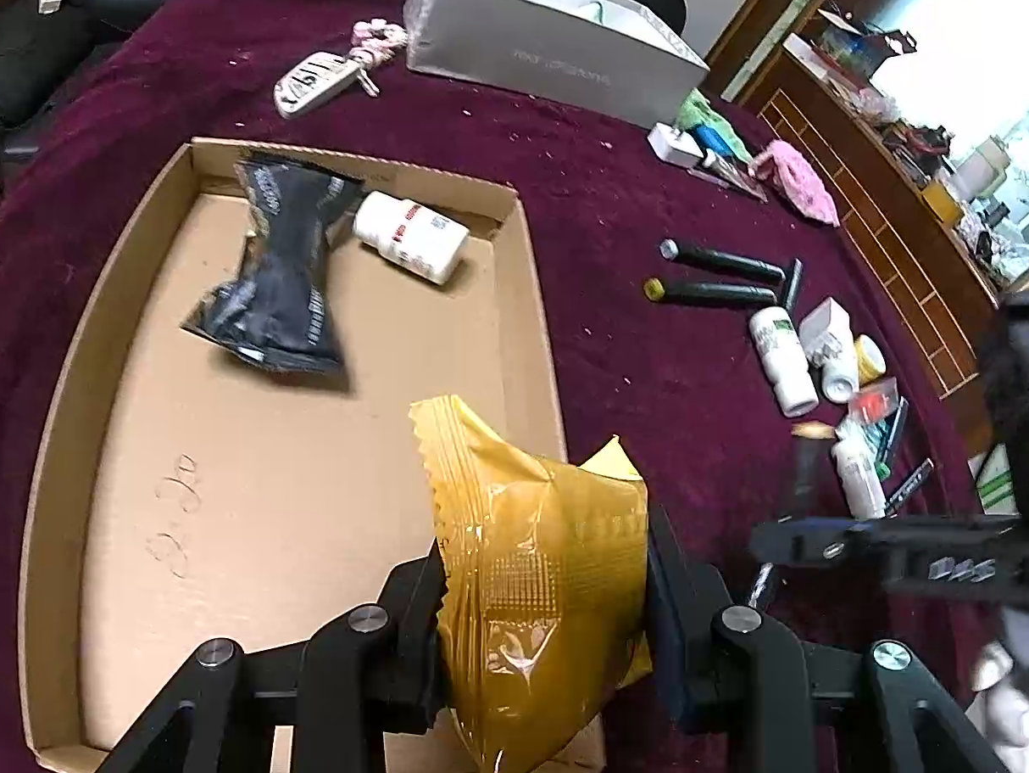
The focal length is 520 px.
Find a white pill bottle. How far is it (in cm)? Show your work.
Location: (413, 238)
Edge pixels: (394, 265), (423, 205)
Size in pixels = sqrt((423 - 394)^2 + (265 - 205)^2) = 67 px
True size ≈ 3.5 cm
Distance = focal length * true size / size in pixels = 520 * 3.5 / 67 = 27.2 cm
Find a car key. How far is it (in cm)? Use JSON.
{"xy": [315, 80], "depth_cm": 31.3}
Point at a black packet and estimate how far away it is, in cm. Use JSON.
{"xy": [286, 275], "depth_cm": 20.0}
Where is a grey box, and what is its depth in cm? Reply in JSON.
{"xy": [548, 46], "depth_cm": 39.7}
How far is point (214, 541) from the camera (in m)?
0.166
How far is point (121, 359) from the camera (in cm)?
17.8
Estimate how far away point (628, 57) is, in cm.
42.2
